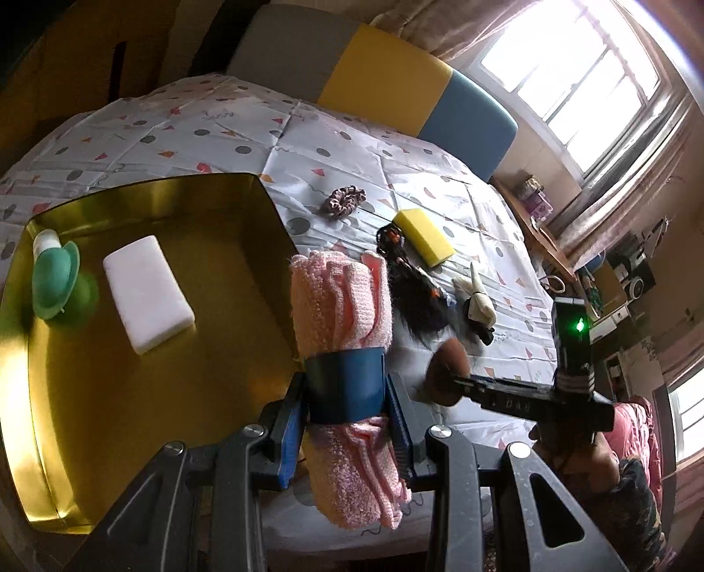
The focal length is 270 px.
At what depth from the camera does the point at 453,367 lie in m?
0.243

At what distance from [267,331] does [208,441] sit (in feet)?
0.354

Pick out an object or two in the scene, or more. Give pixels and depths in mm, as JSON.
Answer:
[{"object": "scrunchie", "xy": [346, 199], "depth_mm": 371}, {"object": "white sponge", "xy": [148, 293], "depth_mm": 172}, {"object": "gold tray", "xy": [132, 379], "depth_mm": 155}, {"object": "rolled pink towel", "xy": [341, 308], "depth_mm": 100}, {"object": "padded headboard", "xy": [383, 82], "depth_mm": 680}]

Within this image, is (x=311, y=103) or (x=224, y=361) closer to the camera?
(x=224, y=361)

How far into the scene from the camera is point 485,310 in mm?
341

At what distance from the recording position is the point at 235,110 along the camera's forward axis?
0.419 metres

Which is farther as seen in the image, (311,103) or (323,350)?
(311,103)

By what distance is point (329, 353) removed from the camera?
0.098 meters

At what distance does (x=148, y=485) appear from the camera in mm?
47

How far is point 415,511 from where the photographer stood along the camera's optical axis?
0.632 ft

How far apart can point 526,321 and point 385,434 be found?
539 millimetres

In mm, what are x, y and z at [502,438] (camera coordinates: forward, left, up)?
(287, -209, -175)

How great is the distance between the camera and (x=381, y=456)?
9.1cm

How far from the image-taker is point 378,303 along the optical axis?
0.107m

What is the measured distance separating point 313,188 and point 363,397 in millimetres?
354

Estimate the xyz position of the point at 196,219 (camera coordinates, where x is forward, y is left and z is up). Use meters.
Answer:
(0.255, 0.164, 0.097)

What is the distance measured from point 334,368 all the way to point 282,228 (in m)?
0.168

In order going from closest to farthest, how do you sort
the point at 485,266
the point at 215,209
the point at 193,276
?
the point at 193,276 < the point at 215,209 < the point at 485,266
